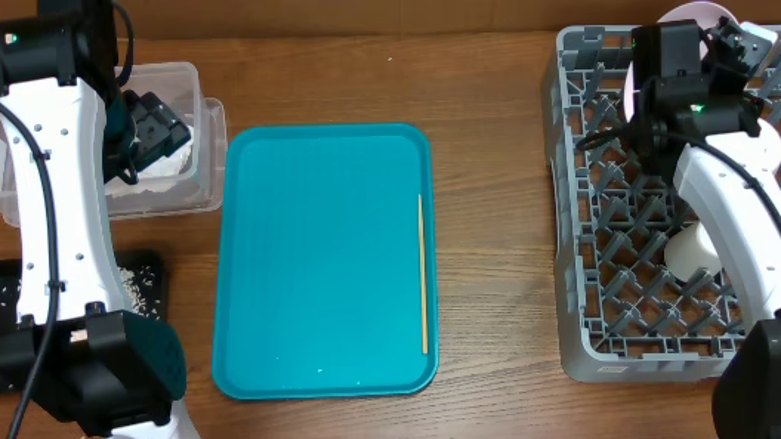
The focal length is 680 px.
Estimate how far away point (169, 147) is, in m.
0.70
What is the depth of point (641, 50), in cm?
64.2
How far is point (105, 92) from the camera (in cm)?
53.9
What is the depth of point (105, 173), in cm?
65.8
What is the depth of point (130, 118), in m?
0.63
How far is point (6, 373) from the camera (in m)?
0.45
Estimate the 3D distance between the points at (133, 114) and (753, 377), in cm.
60.3
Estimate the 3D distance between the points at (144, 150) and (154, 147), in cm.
1.0
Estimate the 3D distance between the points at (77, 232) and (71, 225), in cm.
0.7
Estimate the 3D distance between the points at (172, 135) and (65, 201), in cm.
24.9
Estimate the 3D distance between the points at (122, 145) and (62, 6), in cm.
12.7
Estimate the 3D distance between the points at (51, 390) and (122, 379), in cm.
4.9
